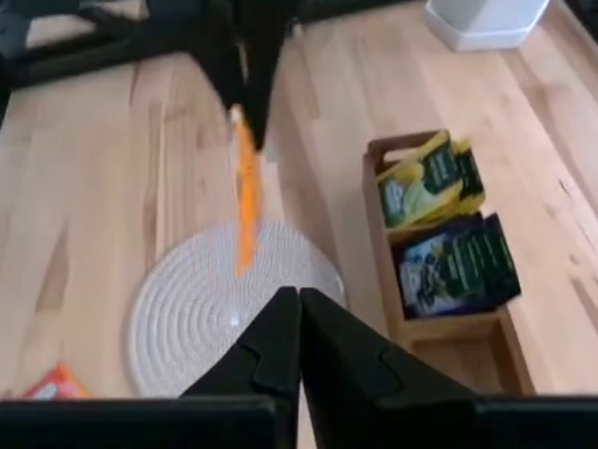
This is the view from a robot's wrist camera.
Which is the far one, the tray at (439, 322) or pixel (300, 322)? Answer: The tray at (439, 322)
Which is the far one, pixel (426, 356) or pixel (208, 145)? Answer: Pixel (208, 145)
Which is the far one, pixel (289, 223) or pixel (70, 95)? Answer: Pixel (70, 95)
Which is the far one, pixel (293, 294) or pixel (133, 242)? Answer: Pixel (133, 242)
